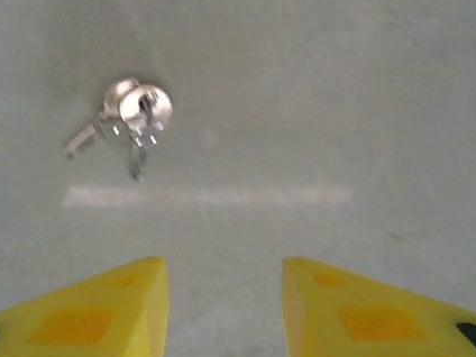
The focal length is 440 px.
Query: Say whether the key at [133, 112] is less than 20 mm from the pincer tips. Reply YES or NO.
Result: NO
